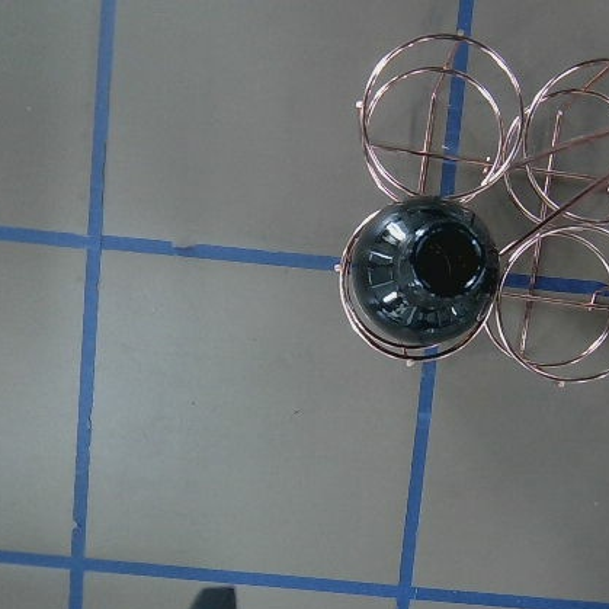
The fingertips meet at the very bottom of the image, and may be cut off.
Compute the lateral displacement of the basket located at (x=574, y=291) from the center of the fingertips. Answer in cm.
Right 12.0 cm.

How far is the basket located at (x=574, y=291) in front of your fingers, counting only the gripper's forward direction? Answer in cm.
32.9 cm.

